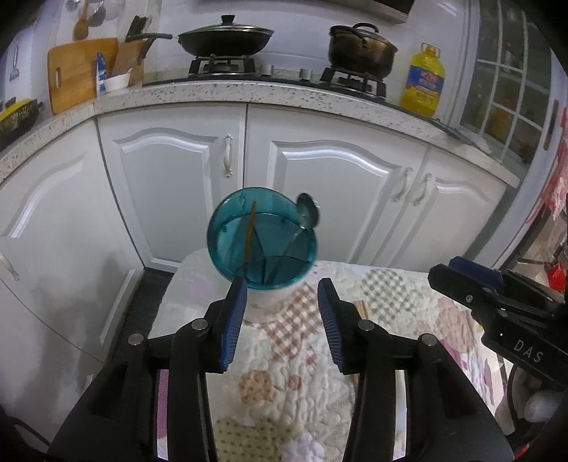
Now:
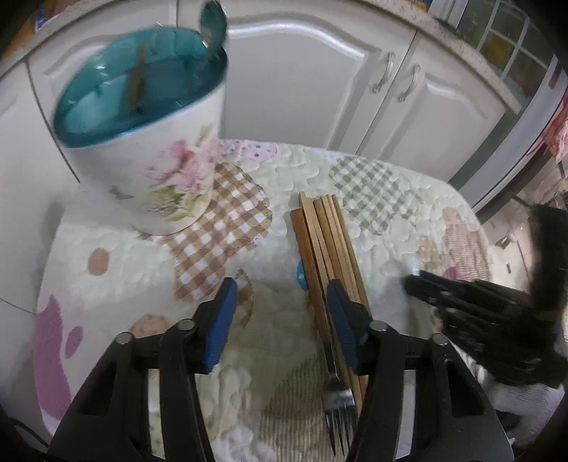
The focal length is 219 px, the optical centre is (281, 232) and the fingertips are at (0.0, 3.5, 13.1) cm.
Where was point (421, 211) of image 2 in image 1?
[420, 304]
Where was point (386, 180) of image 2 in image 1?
[397, 285]
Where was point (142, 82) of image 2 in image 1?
[255, 232]
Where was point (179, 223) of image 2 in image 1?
[274, 318]
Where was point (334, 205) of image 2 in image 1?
[363, 307]
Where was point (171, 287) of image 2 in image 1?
[270, 355]
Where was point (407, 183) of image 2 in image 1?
[412, 284]
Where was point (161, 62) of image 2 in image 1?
[264, 214]
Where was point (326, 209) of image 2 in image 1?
[358, 310]
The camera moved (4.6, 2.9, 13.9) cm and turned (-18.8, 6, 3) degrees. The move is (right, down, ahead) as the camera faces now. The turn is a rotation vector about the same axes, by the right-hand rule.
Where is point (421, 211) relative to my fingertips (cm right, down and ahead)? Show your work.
In image 1: (420, 304)
Lens distortion: too large to triangulate
Depth ≈ 23.5 cm
Right of the camera ≈ 17.8 cm
Down from the camera ≈ -2.6 cm
From the fingertips = (right, down, depth) - fingertips = (17.8, -2.6, 23.5) - (0.0, 3.5, 13.1) = (17.8, -6.1, 10.4) cm
Would closing now pinch that exact spot? no
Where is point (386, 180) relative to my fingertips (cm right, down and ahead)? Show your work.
In image 1: (397, 285)
Lens distortion: too large to triangulate
Depth ≈ 24.7 cm
Right of the camera ≈ 13.2 cm
Down from the camera ≈ -6.5 cm
From the fingertips = (right, down, depth) - fingertips = (13.2, -6.5, 24.7) - (0.0, 3.5, 13.1) = (13.2, -10.0, 11.6) cm
Would closing now pinch that exact spot? no
